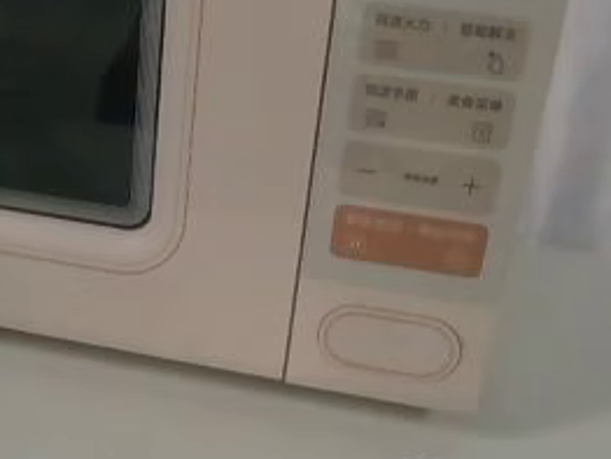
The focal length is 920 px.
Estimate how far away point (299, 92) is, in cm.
34.7
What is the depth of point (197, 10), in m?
0.346
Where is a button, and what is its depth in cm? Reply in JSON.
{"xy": [362, 339], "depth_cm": 37.5}
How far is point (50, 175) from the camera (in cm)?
38.9
